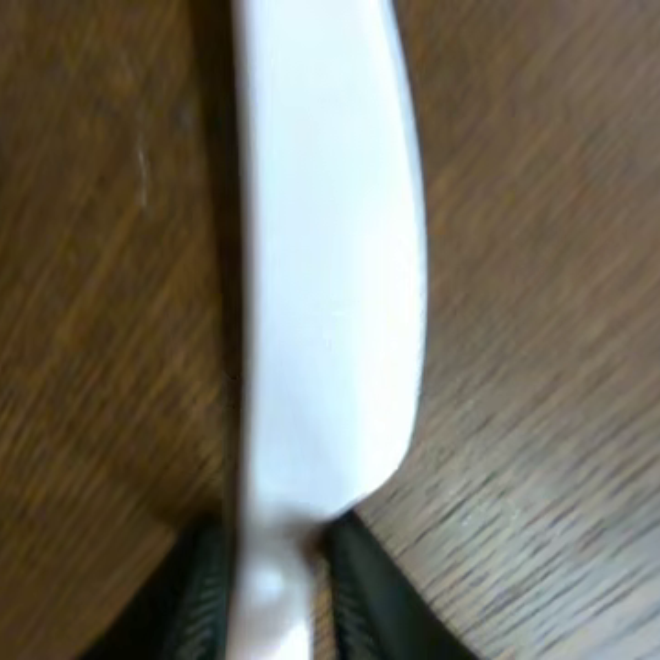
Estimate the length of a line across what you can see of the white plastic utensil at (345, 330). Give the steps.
Real size ≈ 2.3 cm
Edges: (247, 329), (423, 331)
Size in pixels = √((423 − 247)² + (331 − 329)²) = 176 px
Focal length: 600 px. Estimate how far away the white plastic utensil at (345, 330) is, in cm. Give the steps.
Distance from the camera = focal length × real size / size in pixels = 600 × 2.3 / 176 = 7.8 cm
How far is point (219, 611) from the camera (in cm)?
8.5
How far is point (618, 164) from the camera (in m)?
0.067
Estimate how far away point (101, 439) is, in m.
0.091
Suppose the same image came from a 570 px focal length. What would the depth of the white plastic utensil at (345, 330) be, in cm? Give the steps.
Distance from the camera = focal length × real size / size in pixels = 570 × 2.3 / 176 = 7.4 cm
